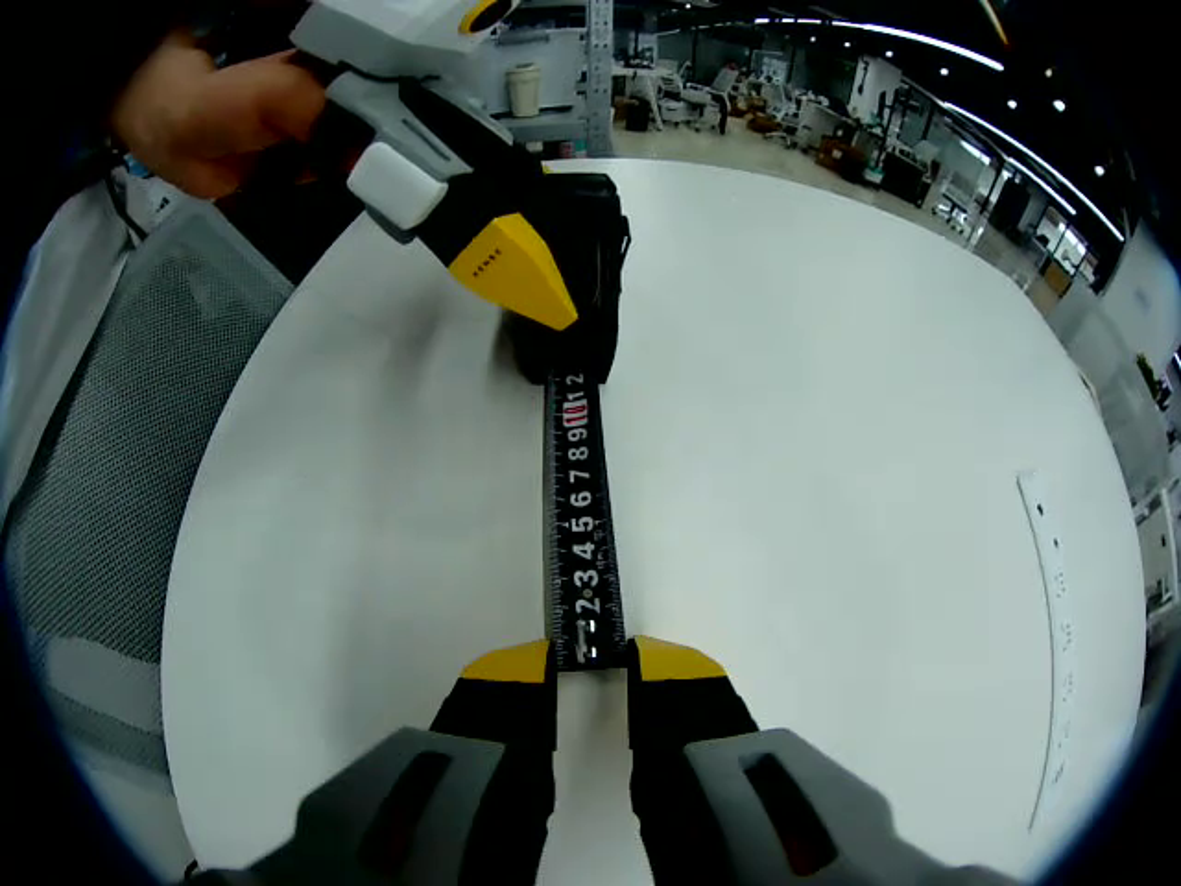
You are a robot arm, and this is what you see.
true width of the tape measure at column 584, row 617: 0.9 inches
